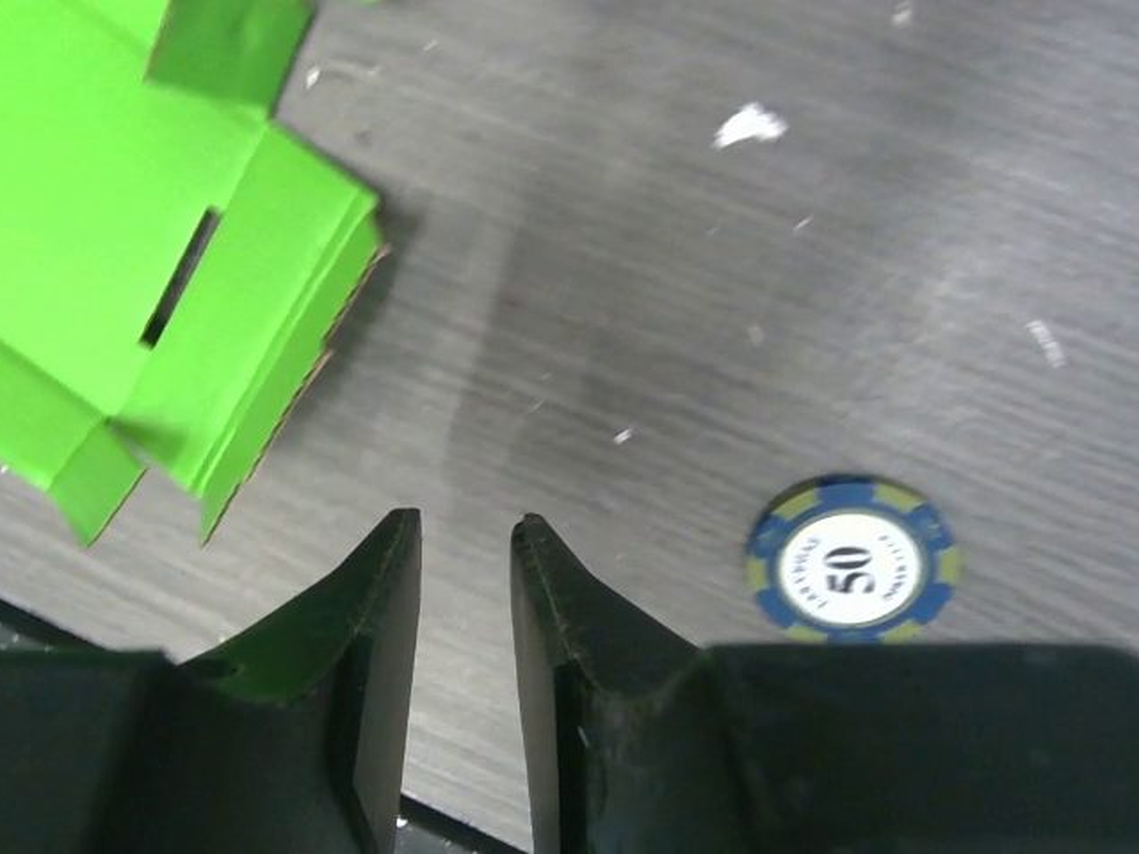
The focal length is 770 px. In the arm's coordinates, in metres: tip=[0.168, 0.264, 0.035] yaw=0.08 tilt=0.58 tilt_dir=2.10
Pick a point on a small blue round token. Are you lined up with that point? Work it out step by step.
Small blue round token: pixel (855, 561)
Spot straight below the gripper: (494, 478)
Gap right in the image ≈ 0.077 m
Gap up in the image ≈ -0.009 m
Image right, in the arm's axes = (cos(yaw), sin(yaw)) = (cos(0.08), sin(0.08)) = (0.997, 0.080)
Image up, in the arm's axes = (-sin(yaw), cos(yaw)) = (-0.080, 0.997)
Move = gap right · image right + gap up · image up = 0.077 · (0.997, 0.080) + (-0.009) · (-0.080, 0.997) = (0.077, -0.003) m
Goal = tip + move = (0.168, 0.264) + (0.077, -0.003) = (0.245, 0.261) m
Distance to move = √(0.077² + (-0.003)²) = 0.077 m
Lined up (within 0.02 m)? 0.077 ≥ 0.02, so no
